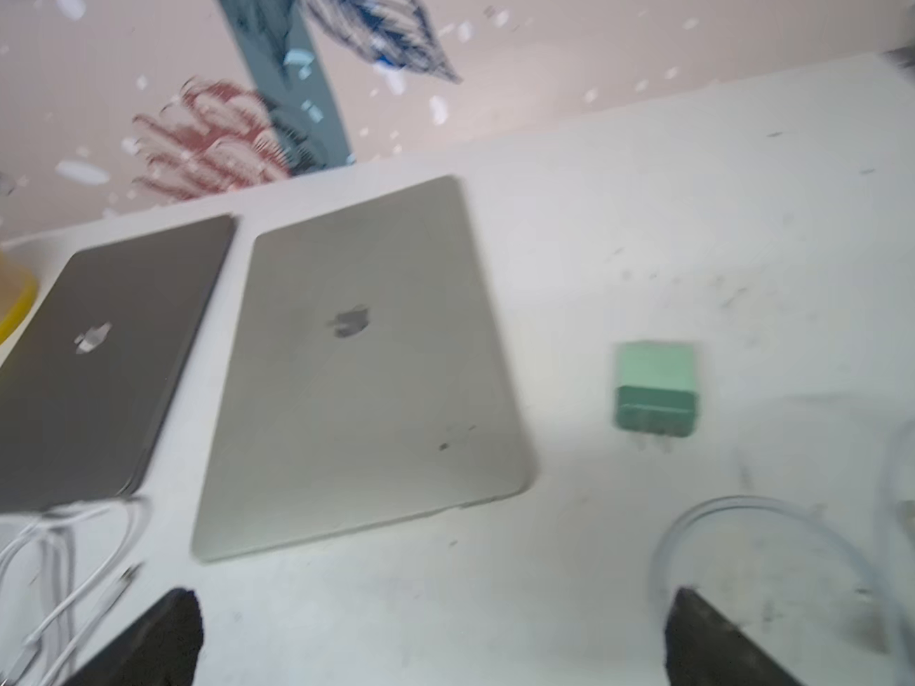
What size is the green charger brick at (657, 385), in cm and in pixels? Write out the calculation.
Real span ≈ 5.2 cm
Edge pixels: (656, 434), (658, 340)
Apparent span = √((658 − 656)² + (434 − 340)²) = 94 px
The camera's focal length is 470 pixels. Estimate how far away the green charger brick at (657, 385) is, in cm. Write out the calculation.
Distance from the camera = focal length × real span / apparent span = 470 × 5.2 / 94 = 26.0 cm
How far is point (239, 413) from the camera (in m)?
0.350
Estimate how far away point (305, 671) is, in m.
0.249
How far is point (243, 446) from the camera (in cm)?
33.0
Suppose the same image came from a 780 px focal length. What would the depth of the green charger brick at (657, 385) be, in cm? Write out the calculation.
Distance from the camera = focal length × real span / apparent span = 780 × 5.2 / 94 = 43.1 cm
